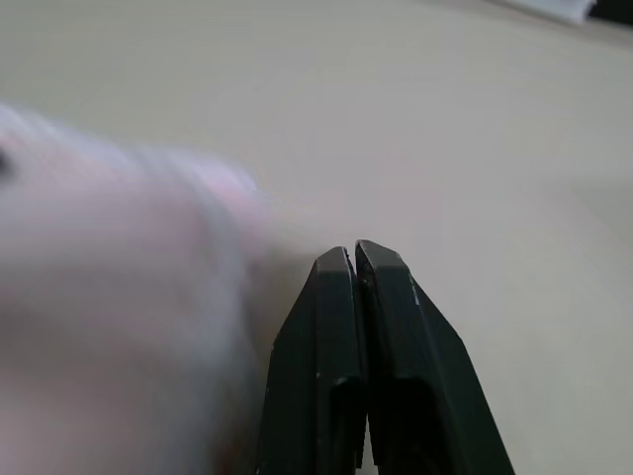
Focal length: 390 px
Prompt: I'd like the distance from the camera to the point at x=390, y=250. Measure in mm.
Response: Roughly 84 mm from the viewpoint.

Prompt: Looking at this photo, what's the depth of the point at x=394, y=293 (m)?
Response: Estimated at 0.068 m.

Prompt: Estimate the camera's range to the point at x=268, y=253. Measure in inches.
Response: Somewhere near 4.0 in.

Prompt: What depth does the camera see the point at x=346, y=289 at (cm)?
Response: The depth is 7.1 cm.

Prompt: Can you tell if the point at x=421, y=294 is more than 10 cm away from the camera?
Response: No

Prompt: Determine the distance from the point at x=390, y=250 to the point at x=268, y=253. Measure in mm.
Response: Best guess: 32 mm.

